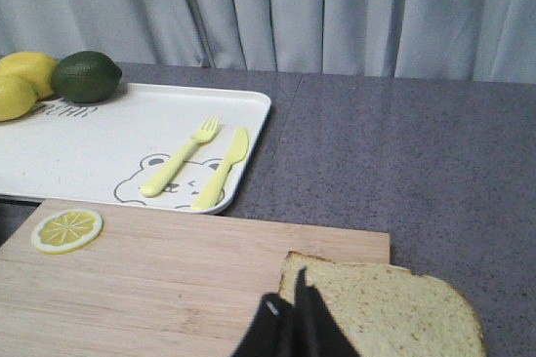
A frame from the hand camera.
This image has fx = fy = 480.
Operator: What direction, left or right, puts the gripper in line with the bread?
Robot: Right.
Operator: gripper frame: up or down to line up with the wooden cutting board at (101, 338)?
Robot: Down.
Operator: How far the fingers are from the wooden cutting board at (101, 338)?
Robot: Approx. 0.269 metres.
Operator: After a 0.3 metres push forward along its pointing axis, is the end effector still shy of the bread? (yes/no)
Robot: No.
